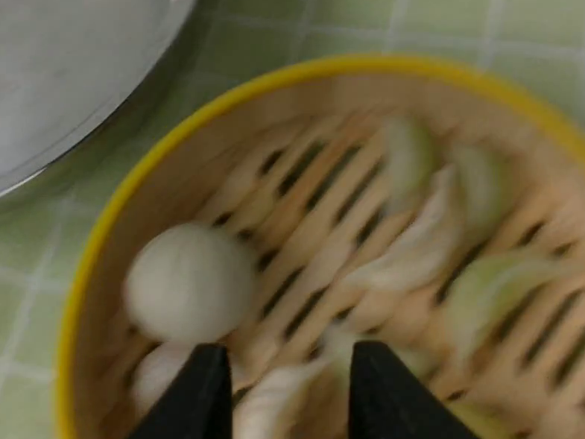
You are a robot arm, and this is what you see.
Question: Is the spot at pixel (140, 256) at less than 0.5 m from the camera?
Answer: yes

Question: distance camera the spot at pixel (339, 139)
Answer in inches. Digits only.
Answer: 11.7

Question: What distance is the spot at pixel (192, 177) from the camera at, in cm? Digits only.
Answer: 29.1

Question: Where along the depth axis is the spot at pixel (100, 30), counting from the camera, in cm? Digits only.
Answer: 36.2

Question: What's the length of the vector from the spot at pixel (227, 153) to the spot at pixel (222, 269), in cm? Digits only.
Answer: 6.1

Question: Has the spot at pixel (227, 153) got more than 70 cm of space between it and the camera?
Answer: no

